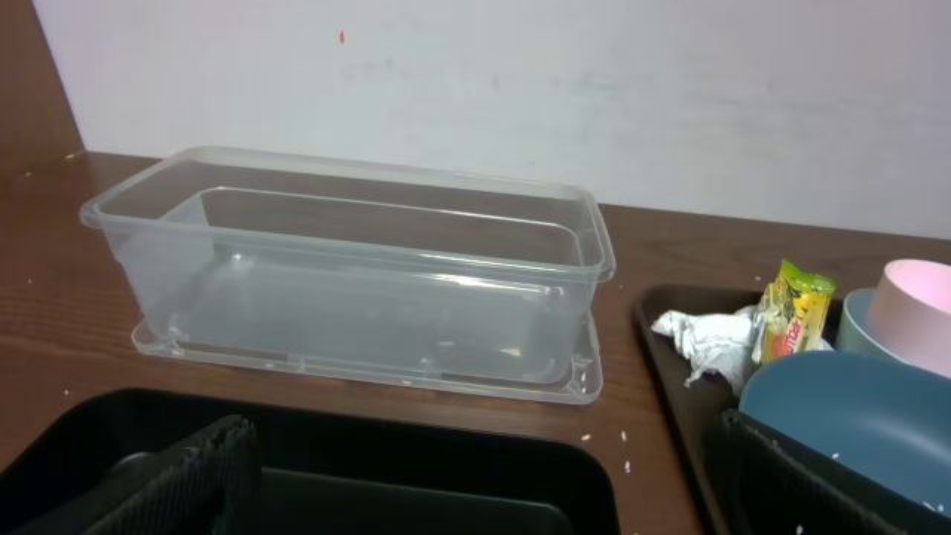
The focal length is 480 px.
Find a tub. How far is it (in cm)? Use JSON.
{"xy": [372, 311], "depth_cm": 30.9}
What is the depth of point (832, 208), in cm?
60.6
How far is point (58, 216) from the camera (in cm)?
48.4
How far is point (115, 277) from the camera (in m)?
0.41
